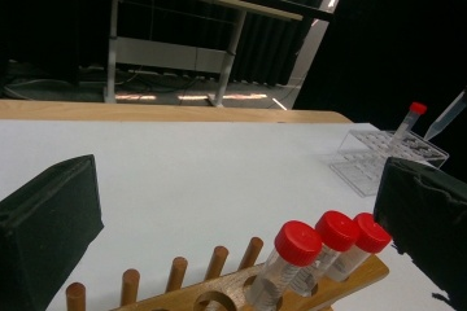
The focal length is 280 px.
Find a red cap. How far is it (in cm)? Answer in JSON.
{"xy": [299, 244], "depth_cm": 13.2}
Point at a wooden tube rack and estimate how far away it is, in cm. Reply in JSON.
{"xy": [218, 293], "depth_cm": 15.4}
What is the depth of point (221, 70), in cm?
195.5
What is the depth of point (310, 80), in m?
1.602
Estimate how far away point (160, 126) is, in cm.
45.1
